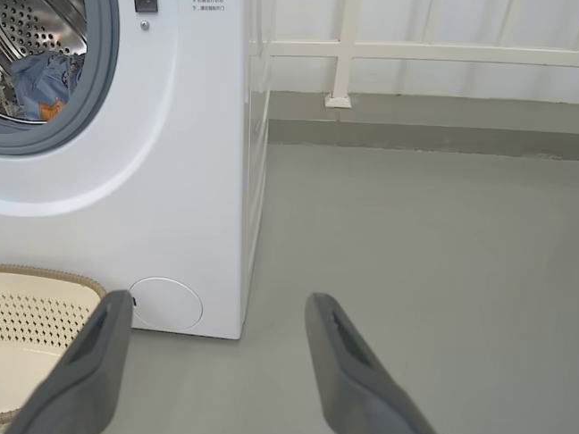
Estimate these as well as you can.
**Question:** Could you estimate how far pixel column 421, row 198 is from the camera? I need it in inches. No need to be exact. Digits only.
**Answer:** 40

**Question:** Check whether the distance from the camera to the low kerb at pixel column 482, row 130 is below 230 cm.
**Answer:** yes

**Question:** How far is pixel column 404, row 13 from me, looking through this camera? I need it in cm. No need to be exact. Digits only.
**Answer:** 117

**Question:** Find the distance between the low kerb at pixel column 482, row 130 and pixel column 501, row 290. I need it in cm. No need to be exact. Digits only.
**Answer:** 57

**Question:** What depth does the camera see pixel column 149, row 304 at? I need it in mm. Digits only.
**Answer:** 567

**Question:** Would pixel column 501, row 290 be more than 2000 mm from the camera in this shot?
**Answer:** no

